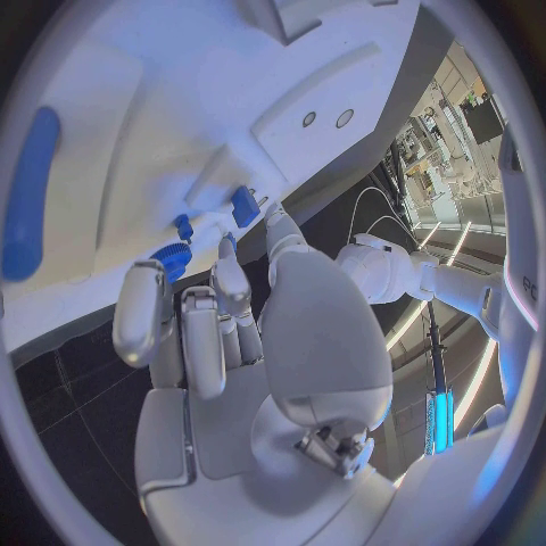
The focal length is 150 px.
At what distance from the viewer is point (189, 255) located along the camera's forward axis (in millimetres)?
171

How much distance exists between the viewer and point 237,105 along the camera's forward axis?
0.066 metres

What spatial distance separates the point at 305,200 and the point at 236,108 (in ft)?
0.937

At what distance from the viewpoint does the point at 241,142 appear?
94 millimetres

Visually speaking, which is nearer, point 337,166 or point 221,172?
point 221,172

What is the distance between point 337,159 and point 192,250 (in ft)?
0.848

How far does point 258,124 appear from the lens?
0.282ft

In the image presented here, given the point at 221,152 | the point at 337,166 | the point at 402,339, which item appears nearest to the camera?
the point at 221,152

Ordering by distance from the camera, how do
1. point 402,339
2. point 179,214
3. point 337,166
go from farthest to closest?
point 402,339 → point 337,166 → point 179,214

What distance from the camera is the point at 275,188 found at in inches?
7.18

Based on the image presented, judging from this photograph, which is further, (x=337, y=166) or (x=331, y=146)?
(x=337, y=166)

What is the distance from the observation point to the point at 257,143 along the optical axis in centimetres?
10.3

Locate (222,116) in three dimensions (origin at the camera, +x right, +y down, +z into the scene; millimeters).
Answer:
(-26, -72, 68)

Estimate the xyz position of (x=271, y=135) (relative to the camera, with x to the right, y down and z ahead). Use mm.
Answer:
(3, -80, 96)

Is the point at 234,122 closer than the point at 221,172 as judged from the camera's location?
Yes

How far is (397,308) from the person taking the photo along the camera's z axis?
1.084m

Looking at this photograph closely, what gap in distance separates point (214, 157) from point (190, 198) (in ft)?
0.109

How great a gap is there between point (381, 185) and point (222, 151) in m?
0.730

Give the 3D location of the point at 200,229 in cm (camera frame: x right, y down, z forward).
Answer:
(-7.8, -4.0, 16.5)

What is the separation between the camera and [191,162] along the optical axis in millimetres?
83

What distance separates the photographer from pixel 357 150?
228mm

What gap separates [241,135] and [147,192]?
7.0 centimetres

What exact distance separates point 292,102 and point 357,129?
13.2cm
